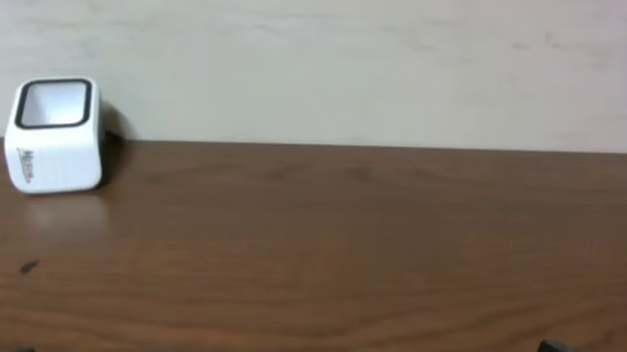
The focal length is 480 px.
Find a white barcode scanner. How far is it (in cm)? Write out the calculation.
Pixel: (54, 126)
Endpoints: (5, 135), (101, 135)
Span in pixels = 101 − 5 = 96 px
Actual span ≈ 8.9 cm
Depth = focal length × actual span / span in pixels = 480 × 8.9 / 96 = 44.5 cm
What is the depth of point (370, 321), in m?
0.341
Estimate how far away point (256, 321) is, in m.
0.339
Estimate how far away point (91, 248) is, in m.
0.411
